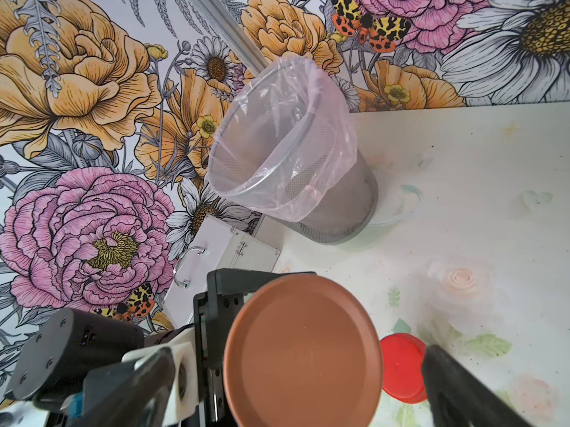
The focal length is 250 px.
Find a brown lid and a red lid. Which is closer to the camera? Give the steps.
Brown lid: pixel (303, 368), depth ≈ 12.6 cm
Red lid: pixel (402, 347), depth ≈ 30.6 cm
Comparison: 12.6 < 30.6
Answer: brown lid
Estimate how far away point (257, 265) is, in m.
0.626
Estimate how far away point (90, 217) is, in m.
0.555
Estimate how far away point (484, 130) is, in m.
0.477
